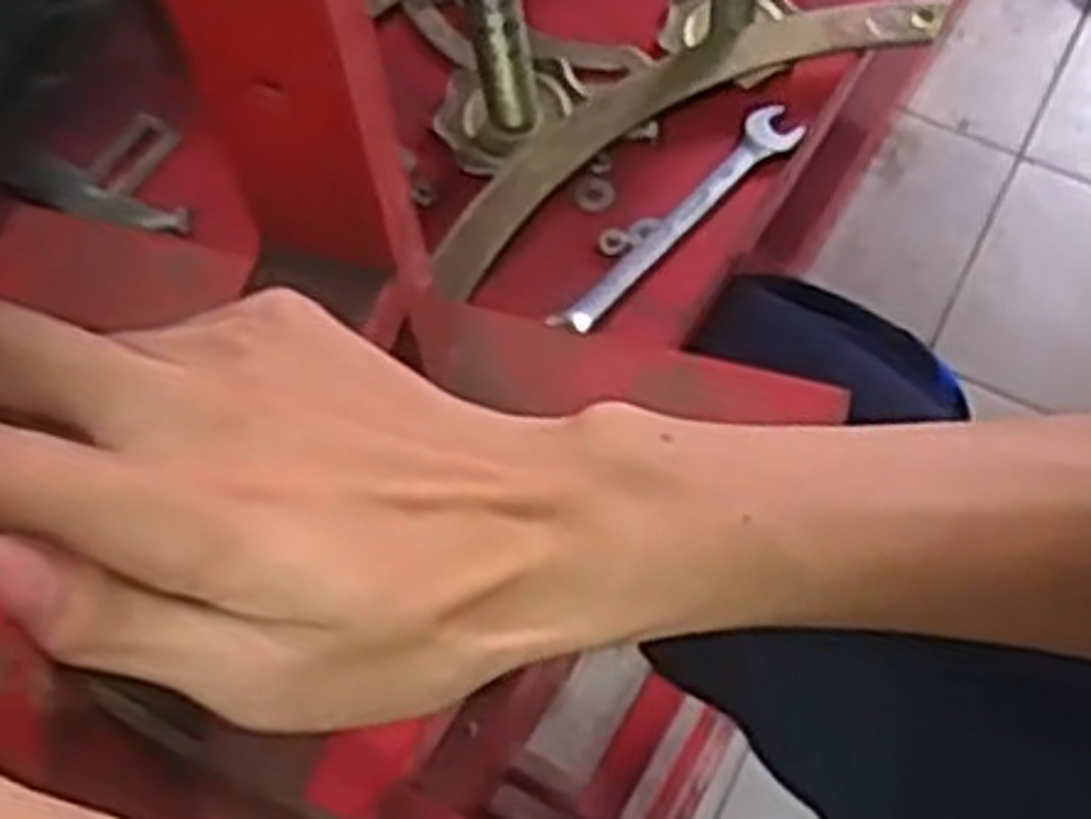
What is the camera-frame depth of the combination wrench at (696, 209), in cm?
55.7
